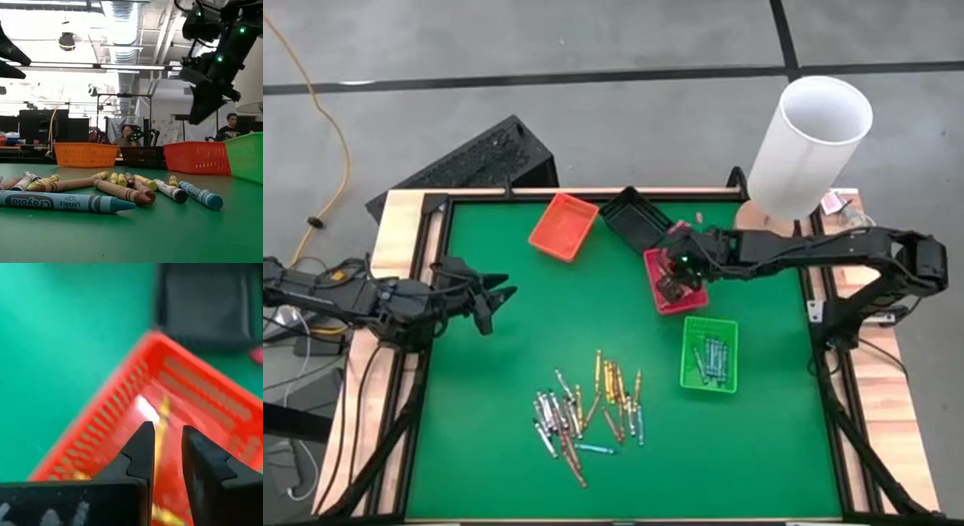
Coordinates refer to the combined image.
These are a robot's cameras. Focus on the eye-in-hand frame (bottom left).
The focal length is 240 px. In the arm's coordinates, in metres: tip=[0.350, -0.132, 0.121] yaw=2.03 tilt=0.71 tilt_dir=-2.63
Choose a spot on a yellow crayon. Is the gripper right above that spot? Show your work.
Yellow crayon: pixel (161, 412)
Going straight down, the gripper lands at: (162, 457)
Offset right in the picture ~ 0.000 m
Offset up in the picture ~ 0.039 m
Picture right, in the arm's axes = (cos(yaw), sin(yaw)) = (cos(2.03), sin(2.03)) = (-0.443, 0.896)
Picture up, in the arm's axes = (-sin(yaw), cos(yaw)) = (-0.896, -0.443)
Move = offset right * picture right + offset up * picture up = 0.000 * (-0.443, 0.896) + 0.039 * (-0.896, -0.443) = (-0.035, -0.017) m
New position = tip + move = (0.350, -0.132) + (-0.035, -0.017) = (0.315, -0.149) m
Length of the move = sqrt((-0.035)**2 + (-0.017)**2) = 0.039 m
Lined up (within 0.02 m)? 0.039 >= 0.02, so no
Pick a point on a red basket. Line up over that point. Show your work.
Red basket: pixel (224, 402)
Going straight down, the gripper lands at: (162, 457)
Offset right in the picture ~ 0.047 m
Offset up in the picture ~ 0.038 m
Picture right, in the arm's axes = (cos(yaw), sin(yaw)) = (cos(2.03), sin(2.03)) = (-0.443, 0.896)
Picture up, in the arm's axes = (-sin(yaw), cos(yaw)) = (-0.896, -0.443)
Move = offset right * picture right + offset up * picture up = 0.047 * (-0.443, 0.896) + 0.038 * (-0.896, -0.443) = (-0.055, 0.025) m
New position = tip + move = (0.350, -0.132) + (-0.055, 0.025) = (0.295, -0.107) m
Length of the move = sqrt((-0.055)**2 + 0.025**2) = 0.060 m
Lined up already (within 0.02 m)? 0.060 >= 0.02, so no
